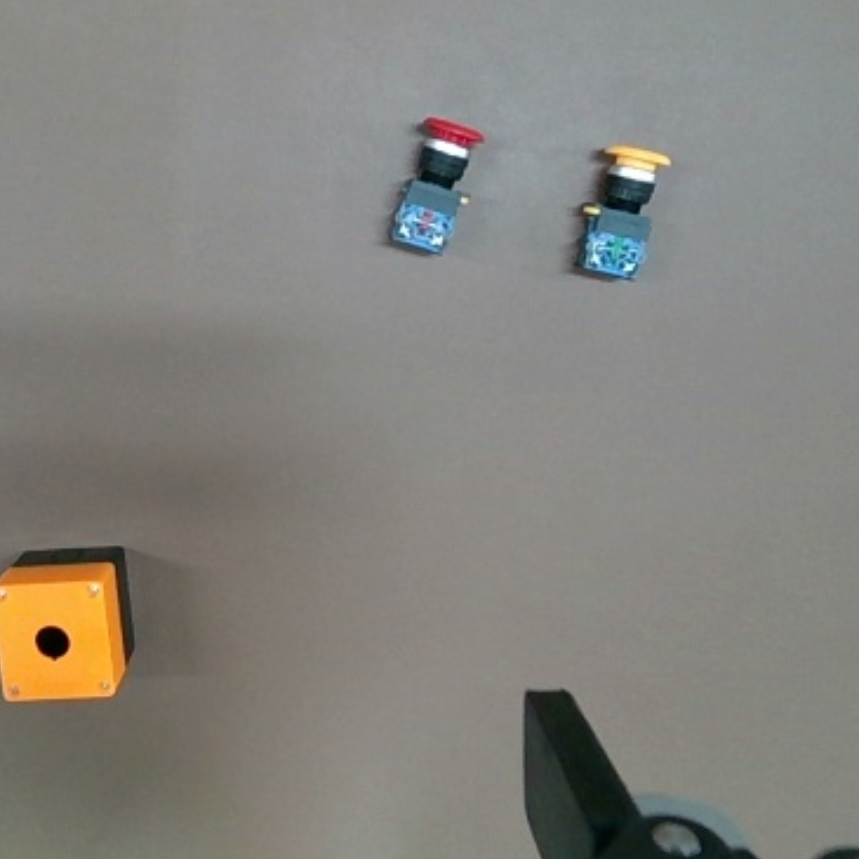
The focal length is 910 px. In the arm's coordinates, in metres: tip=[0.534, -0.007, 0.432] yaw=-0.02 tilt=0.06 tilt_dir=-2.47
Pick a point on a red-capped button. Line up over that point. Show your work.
Red-capped button: pixel (455, 132)
Going straight down, the gripper lands at: (324, 365)
Gap right in the image ≈ 0.080 m
Gap up in the image ≈ 0.145 m
Image right, in the arm's axes = (cos(yaw), sin(yaw)) = (cos(-0.02), sin(-0.02)) = (1.000, -0.020)
Image up, in the arm's axes = (-sin(yaw), cos(yaw)) = (0.020, 1.000)
Move = gap right * image right + gap up * image up = 0.080 * (1.000, -0.020) + 0.145 * (0.020, 1.000) = (0.083, 0.143) m
New position = tip + move = (0.534, -0.007) + (0.083, 0.143) = (0.617, 0.136) m
Distance to move = sqrt(0.083^2 + 0.143^2) = 0.165 m
Lined up to begin with (within 0.02 m)? 0.165 >= 0.02, so no
